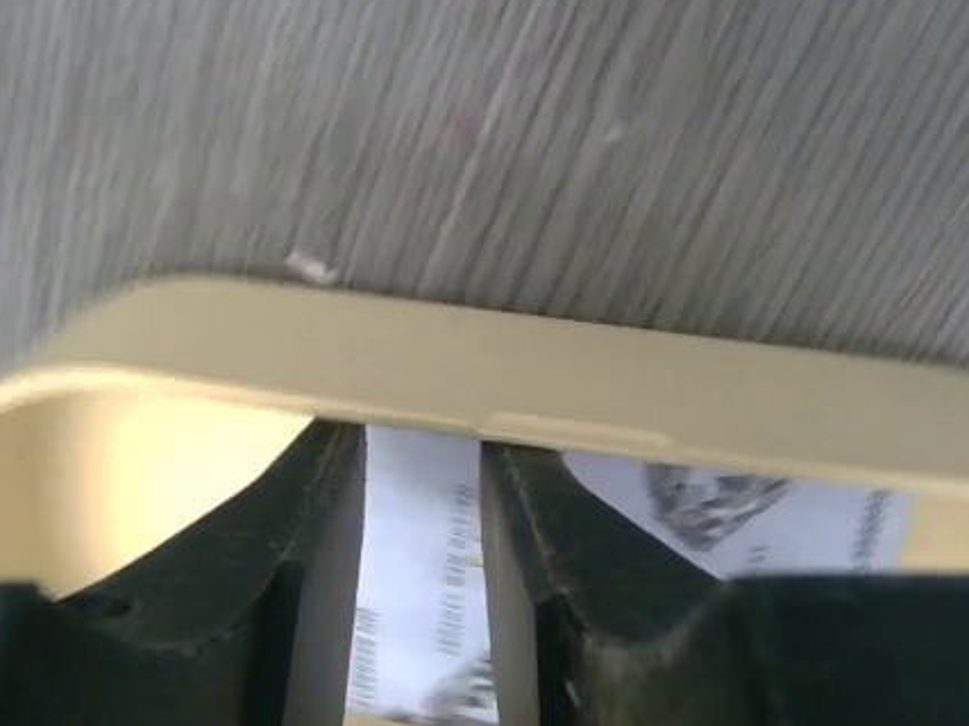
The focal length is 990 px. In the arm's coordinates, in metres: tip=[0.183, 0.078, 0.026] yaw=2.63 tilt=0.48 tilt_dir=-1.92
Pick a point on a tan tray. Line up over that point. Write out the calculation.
Tan tray: at (507, 373)
Where the gripper would land: (427, 367)
Error right in the image ~ 0.014 m
Error up in the image ~ 0.014 m
Image right, in the arm's axes = (cos(yaw), sin(yaw)) = (cos(2.63), sin(2.63)) = (-0.872, 0.490)
Image up, in the arm's axes = (-sin(yaw), cos(yaw)) = (-0.490, -0.872)
Move = error right * image right + error up * image up = 0.014 * (-0.872, 0.490) + 0.014 * (-0.490, -0.872) = (-0.019, -0.005) m
Target = tip + move = (0.183, 0.078) + (-0.019, -0.005) = (0.164, 0.073) m
Length of the move = sqrt((-0.019)**2 + (-0.005)**2) = 0.01965 m
Lined up already (within 0.02 m)? 0.01965 < 0.02, so yes
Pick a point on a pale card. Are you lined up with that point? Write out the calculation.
Pale card: at (420, 625)
Where the gripper would land: (427, 367)
Error right in the image ~ -0.001 m
Error up in the image ~ -0.053 m
Image right, in the arm's axes = (cos(yaw), sin(yaw)) = (cos(2.63), sin(2.63)) = (-0.872, 0.490)
Image up, in the arm's axes = (-sin(yaw), cos(yaw)) = (-0.490, -0.872)
Move = error right * image right + error up * image up = -0.001 * (-0.872, 0.490) + (-0.053) * (-0.490, -0.872) = (0.027, 0.046) m
Target = tip + move = (0.183, 0.078) + (0.027, 0.046) = (0.210, 0.124) m
Length of the move = sqrt(0.027**2 + 0.046**2) = 0.053 m
Lined up (within 0.02 m)? 0.053 >= 0.02, so no
